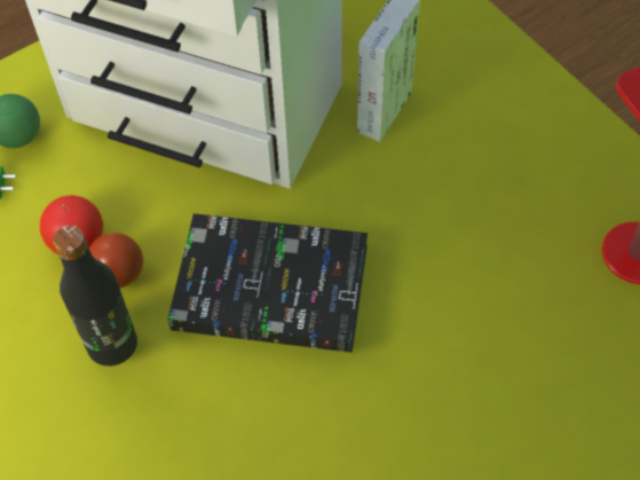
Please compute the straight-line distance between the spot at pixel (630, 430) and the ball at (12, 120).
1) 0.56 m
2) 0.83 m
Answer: 2
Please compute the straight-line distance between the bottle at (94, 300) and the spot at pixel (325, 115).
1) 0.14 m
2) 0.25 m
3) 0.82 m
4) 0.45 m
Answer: 4
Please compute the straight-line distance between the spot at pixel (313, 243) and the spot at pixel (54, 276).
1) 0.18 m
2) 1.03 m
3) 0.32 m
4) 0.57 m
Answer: 3
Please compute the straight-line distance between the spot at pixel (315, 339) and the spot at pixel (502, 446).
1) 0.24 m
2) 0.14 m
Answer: 1
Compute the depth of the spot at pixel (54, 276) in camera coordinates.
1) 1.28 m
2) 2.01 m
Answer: 1
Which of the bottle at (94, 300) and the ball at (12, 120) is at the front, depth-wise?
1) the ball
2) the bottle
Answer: 2
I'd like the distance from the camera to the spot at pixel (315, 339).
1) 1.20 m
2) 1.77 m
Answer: 1
